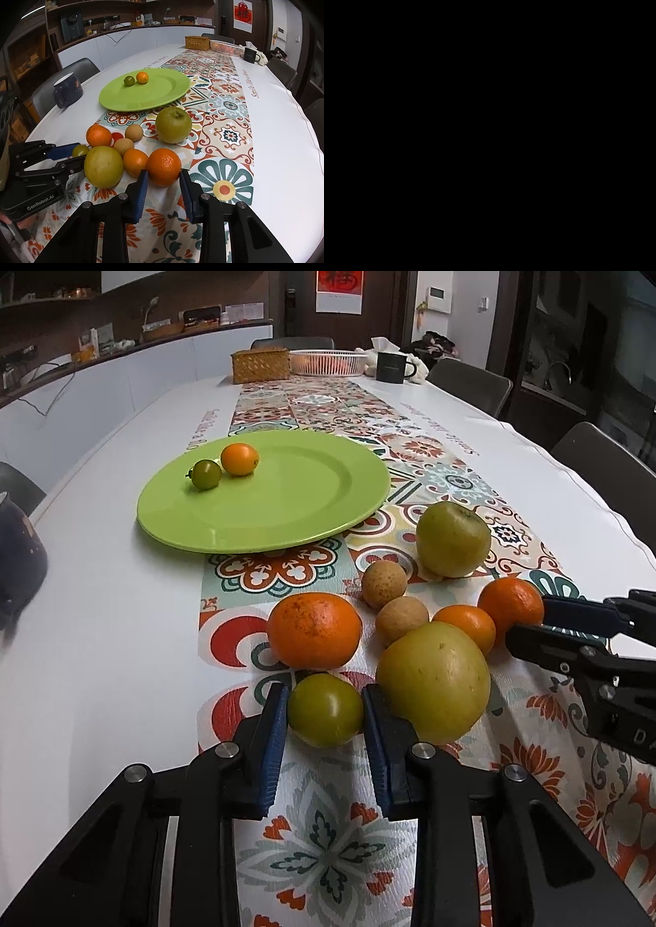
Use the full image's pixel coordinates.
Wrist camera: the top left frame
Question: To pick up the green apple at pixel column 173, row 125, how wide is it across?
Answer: 47 mm

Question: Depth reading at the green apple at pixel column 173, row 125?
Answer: 147 mm

